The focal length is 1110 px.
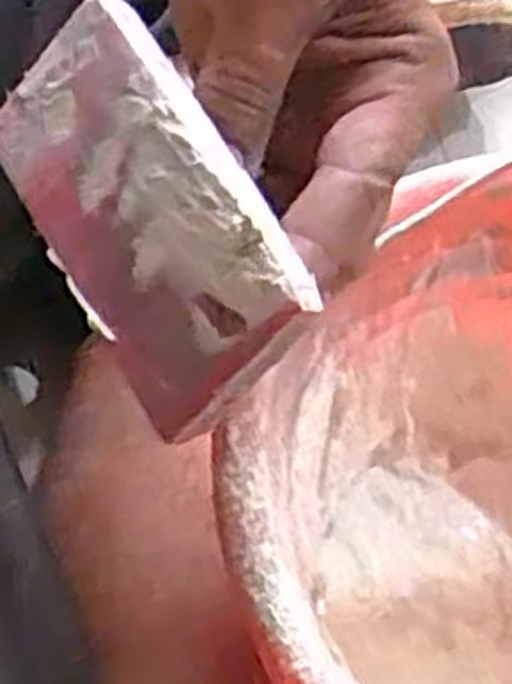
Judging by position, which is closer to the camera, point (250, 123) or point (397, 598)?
point (250, 123)

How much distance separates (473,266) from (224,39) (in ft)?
0.532

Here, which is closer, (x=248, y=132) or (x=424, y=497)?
(x=248, y=132)

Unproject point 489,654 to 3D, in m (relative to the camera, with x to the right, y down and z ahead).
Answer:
(0.091, 0.122, 0.466)

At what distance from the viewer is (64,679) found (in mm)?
332

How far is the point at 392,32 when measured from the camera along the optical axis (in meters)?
0.309

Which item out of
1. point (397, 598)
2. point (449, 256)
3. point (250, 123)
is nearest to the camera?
point (250, 123)

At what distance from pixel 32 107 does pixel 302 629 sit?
0.166 metres

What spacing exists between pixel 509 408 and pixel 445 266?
93 mm

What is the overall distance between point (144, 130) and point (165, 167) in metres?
0.014

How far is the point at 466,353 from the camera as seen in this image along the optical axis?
46.2cm

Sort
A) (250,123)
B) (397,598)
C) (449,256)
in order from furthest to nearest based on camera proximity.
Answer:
(397,598) → (449,256) → (250,123)

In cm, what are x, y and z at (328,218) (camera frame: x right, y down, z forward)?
(1.9, -3.2, 29.0)

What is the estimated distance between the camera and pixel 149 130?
291 mm

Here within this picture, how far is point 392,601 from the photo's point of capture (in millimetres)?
486

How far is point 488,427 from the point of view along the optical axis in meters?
0.492

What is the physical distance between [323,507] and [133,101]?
22.3cm

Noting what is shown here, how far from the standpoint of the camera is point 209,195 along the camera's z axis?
278mm

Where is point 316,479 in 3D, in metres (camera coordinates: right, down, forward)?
(0.023, 0.054, 0.452)

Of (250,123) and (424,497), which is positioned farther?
(424,497)

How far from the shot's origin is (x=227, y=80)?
0.982ft

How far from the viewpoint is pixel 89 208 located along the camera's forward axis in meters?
0.305

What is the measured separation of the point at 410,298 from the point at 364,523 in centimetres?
11.8
